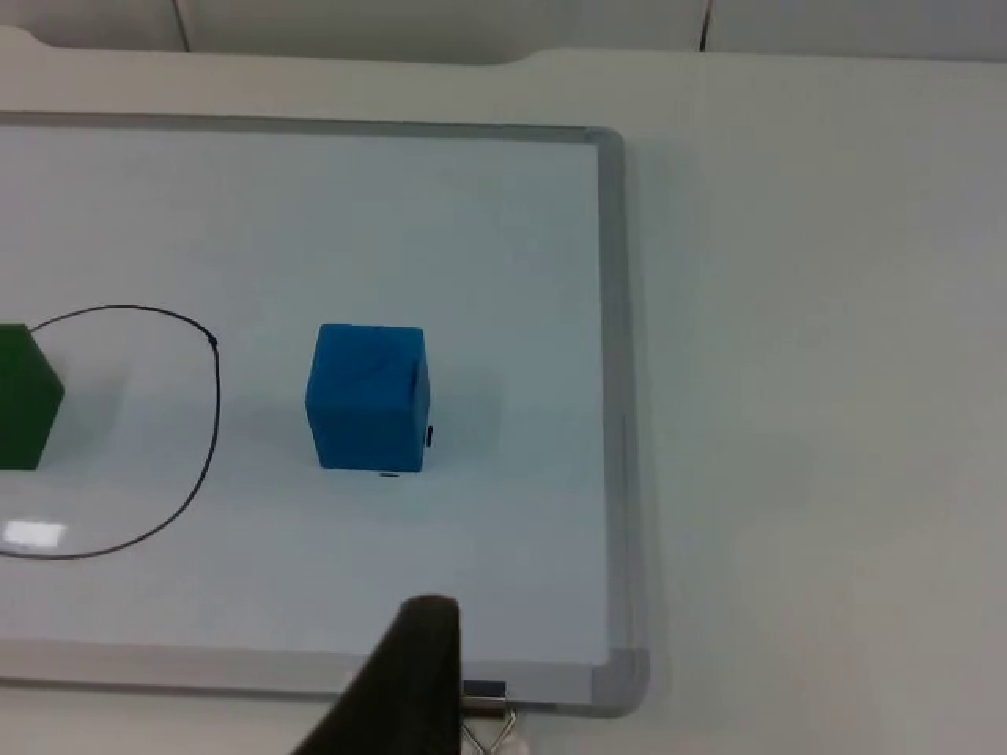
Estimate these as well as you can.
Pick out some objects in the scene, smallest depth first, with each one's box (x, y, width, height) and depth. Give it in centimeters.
1. metal binder clip: [461, 681, 57, 74], 38.8 cm
2. blue cube: [305, 324, 125, 148], 42.7 cm
3. whiteboard: [0, 118, 642, 587], 42.9 cm

